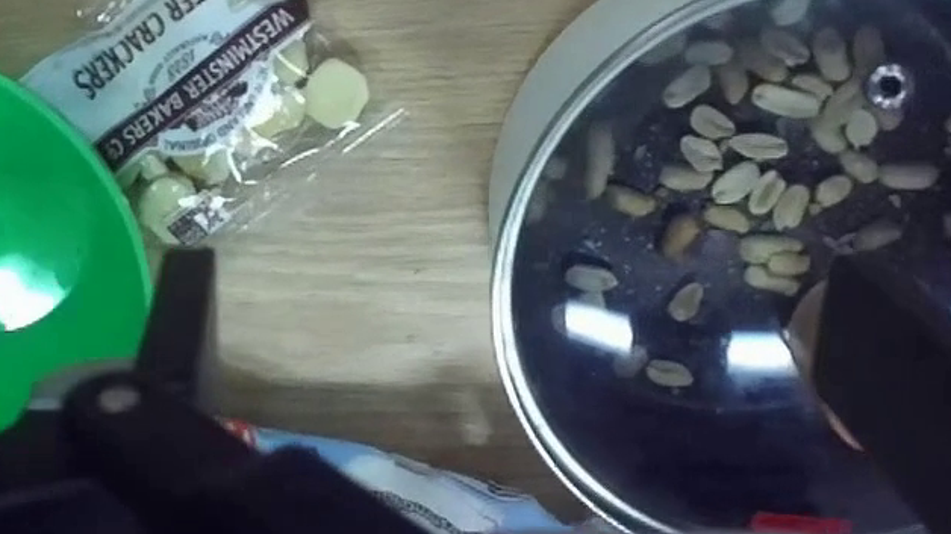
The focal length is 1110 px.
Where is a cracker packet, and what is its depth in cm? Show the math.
Location: (208, 88)
Endpoints: (103, 157), (311, 13)
Span in the image = √((311 − 103)² + (157 − 13)²) = 253 px
Actual span ≈ 8.3 cm
Distance = focal length × actual span ÷ span in the image = 1110 × 8.3 ÷ 253 = 36.4 cm
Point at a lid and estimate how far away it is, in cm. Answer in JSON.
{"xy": [882, 111], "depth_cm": 34.5}
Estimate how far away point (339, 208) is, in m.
0.380
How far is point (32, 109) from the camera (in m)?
0.323
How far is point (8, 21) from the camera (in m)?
0.371
